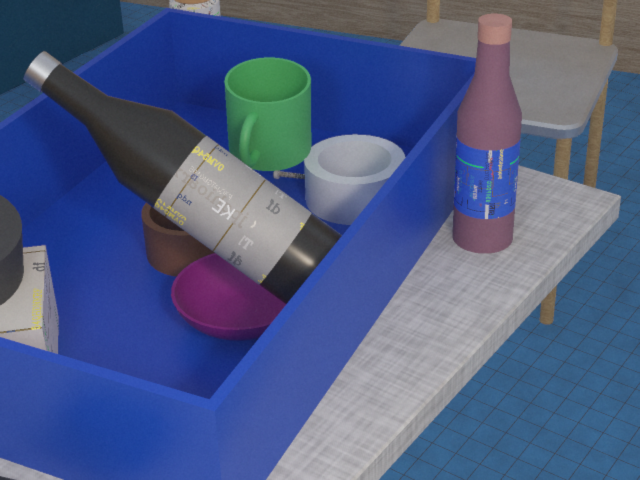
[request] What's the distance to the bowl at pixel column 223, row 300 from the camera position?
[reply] 109.5 cm
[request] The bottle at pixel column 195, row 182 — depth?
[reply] 97.0 cm
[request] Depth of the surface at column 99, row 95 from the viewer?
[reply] 99.2 cm
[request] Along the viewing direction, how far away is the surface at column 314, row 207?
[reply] 121.9 cm
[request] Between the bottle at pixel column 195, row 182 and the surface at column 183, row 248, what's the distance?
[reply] 15.8 cm
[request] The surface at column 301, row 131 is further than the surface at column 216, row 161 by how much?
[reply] 21.7 cm
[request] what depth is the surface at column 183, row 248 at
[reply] 111.6 cm
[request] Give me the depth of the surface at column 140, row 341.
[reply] 105.3 cm
